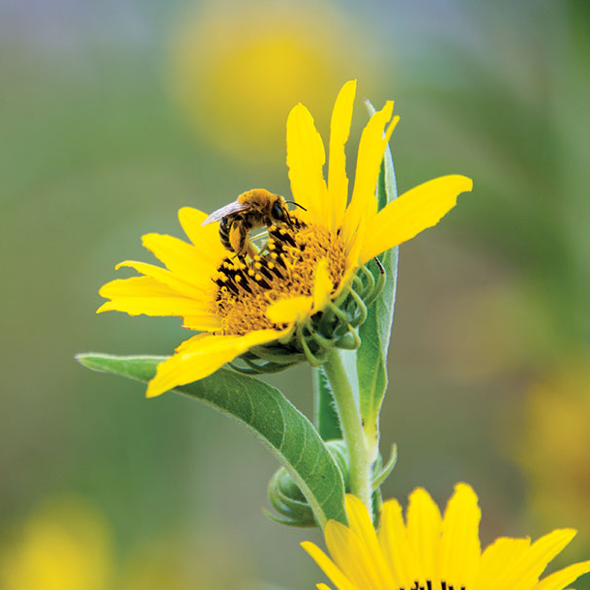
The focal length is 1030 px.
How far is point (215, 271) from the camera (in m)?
0.179
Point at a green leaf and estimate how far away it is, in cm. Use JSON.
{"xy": [378, 314], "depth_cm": 17.0}
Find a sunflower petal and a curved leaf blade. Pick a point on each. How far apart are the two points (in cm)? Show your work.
Sunflower petal: pixel (339, 152), depth: about 16.6 cm
Curved leaf blade: pixel (259, 424), depth: about 15.9 cm
Difference in the image plane: about 4.5 cm
Depth difference = 16.6 - 15.9 = 0.7 cm
Total distance = sqrt(difference in the image plane^2 + depth difference^2) = sqrt(4.5^2 + 0.7^2) = 4.6 cm
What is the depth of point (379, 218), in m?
0.157
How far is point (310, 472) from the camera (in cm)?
15.8
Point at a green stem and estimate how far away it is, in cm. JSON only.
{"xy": [350, 428], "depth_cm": 16.6}
